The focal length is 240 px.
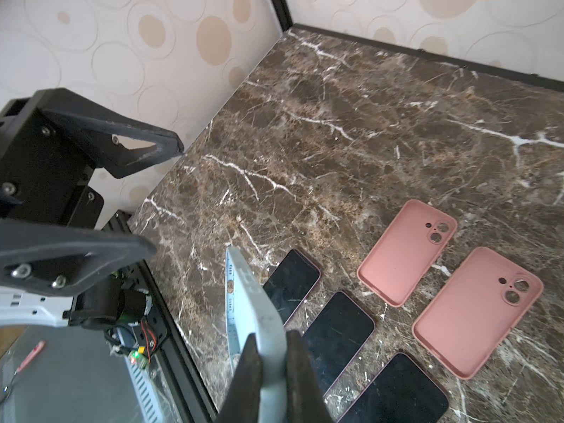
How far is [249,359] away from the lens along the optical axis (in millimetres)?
76

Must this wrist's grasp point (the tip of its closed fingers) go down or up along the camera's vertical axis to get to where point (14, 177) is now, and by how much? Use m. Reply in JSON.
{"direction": "up", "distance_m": 0.067}

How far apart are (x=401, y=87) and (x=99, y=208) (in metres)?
0.529

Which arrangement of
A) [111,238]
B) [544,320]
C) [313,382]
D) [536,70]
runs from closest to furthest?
[313,382]
[111,238]
[544,320]
[536,70]

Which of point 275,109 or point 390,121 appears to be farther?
point 275,109

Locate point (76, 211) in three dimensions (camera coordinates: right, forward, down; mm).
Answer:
(-142, 159, 0)

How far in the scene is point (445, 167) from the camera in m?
0.390

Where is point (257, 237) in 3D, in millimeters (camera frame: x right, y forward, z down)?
(-50, 474, 49)

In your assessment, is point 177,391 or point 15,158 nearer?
point 15,158

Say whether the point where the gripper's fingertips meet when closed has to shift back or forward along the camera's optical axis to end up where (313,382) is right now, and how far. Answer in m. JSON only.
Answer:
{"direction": "back", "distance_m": 0.027}

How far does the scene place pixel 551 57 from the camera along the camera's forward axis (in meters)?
0.383

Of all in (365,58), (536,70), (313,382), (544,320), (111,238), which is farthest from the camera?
(365,58)

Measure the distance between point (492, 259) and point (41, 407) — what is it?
926 mm

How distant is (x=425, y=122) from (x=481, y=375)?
0.360 metres

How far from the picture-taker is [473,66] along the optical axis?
0.438m

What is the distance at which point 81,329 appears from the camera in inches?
22.20

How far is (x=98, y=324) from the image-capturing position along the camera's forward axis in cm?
40.8

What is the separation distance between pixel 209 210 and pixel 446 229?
0.455m

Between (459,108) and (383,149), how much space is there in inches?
5.35

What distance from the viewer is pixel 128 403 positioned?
0.448 m

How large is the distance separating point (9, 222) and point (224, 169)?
0.487m

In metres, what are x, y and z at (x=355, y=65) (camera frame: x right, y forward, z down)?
(0.165, 0.540, -0.311)

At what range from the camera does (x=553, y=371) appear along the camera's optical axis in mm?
272

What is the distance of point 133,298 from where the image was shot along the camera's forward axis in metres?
0.471

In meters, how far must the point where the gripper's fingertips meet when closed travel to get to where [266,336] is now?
0.015

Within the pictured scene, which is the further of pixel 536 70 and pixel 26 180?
pixel 536 70

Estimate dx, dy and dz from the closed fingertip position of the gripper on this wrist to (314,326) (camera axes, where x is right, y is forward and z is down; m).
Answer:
(0.054, 0.278, 0.118)
